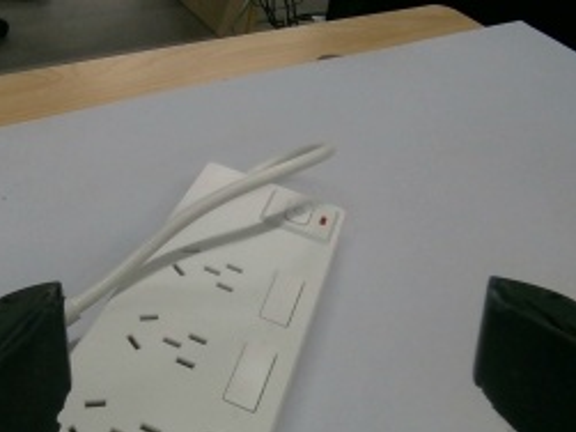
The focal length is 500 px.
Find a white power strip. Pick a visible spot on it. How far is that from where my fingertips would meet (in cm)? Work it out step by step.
Where the fingertips would meet: pixel (265, 304), depth ≈ 11.2 cm
White power strip: pixel (184, 357), depth ≈ 20.5 cm
Forward = object depth − fingertip depth = 20.5 − 11.2 = 9.3 cm
Right of the fingertips ≈ -2.5 cm
Down from the fingertips ≈ 2.7 cm
Total distance = √(forward² + right² + down²) = √(9.3² + (-2.5)² + 2.7²) = 10.0 cm
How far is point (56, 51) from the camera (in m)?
1.627
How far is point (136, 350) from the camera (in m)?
0.204
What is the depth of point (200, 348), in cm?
20.9
